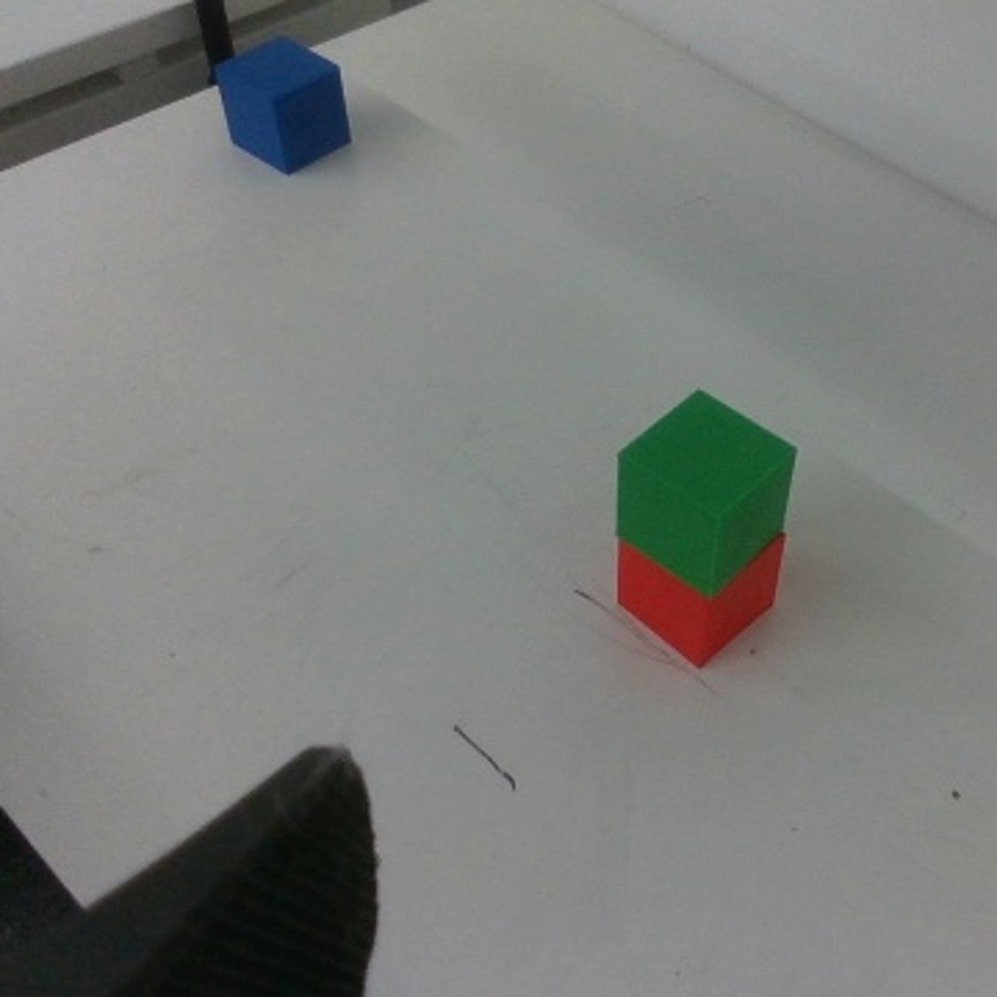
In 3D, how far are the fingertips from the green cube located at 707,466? about 35.5 cm
